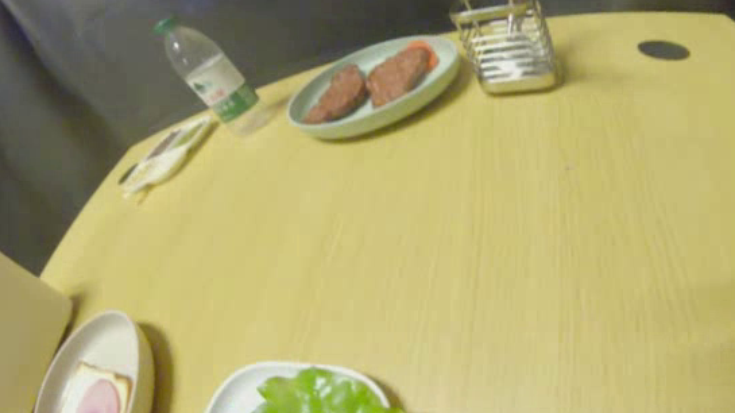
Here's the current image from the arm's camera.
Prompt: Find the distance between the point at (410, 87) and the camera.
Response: Approximately 48.6 cm.

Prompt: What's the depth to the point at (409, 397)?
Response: The point at (409, 397) sits about 21.5 cm away.

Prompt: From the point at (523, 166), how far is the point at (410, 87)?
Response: Straight line: 20.9 cm.

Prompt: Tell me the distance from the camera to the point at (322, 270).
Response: Somewhere near 33.2 cm.

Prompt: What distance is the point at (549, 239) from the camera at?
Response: Approximately 26.5 cm.

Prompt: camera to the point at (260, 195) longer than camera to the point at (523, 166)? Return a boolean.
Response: True

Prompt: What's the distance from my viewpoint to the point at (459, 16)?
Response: Depth: 37.4 cm.

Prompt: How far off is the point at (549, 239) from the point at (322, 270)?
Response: I get 16.7 cm.

